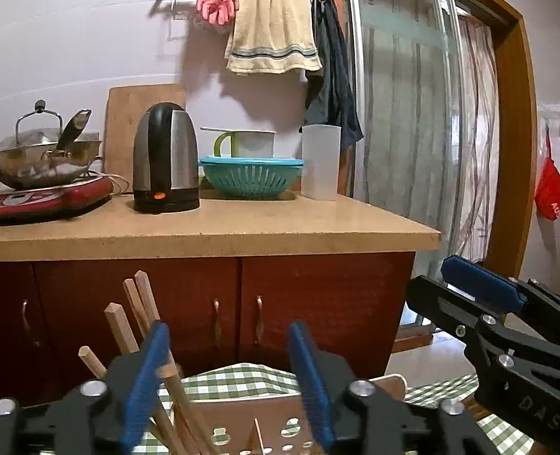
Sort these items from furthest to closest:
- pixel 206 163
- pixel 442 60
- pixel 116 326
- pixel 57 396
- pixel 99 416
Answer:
pixel 442 60 → pixel 206 163 → pixel 57 396 → pixel 116 326 → pixel 99 416

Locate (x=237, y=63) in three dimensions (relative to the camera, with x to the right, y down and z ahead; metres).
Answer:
(-0.117, -0.521, 0.895)

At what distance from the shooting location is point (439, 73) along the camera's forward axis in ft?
4.576

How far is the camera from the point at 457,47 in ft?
4.206

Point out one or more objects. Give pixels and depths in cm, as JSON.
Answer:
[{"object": "kitchen counter", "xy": [179, 226], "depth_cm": 50.7}, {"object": "teal colander", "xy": [250, 175], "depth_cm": 77.4}, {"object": "kettle", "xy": [166, 158], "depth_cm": 58.0}]

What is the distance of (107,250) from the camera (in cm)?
43.1

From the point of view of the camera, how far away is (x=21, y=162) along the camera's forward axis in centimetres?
50.5

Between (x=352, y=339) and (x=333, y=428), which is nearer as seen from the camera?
(x=333, y=428)

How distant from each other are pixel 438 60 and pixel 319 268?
1.517 meters

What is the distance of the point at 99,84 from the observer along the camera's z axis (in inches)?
32.89

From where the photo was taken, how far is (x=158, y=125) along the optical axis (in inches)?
21.28

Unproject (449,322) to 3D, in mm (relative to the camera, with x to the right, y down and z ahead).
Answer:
(81, 42, 127)

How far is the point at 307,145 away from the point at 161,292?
23.64 inches

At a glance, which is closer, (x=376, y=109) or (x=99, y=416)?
(x=99, y=416)

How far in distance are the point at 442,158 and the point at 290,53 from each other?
3.382 feet

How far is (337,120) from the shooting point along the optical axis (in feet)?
3.224

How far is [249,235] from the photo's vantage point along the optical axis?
0.489 m

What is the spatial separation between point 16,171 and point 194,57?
0.667 metres
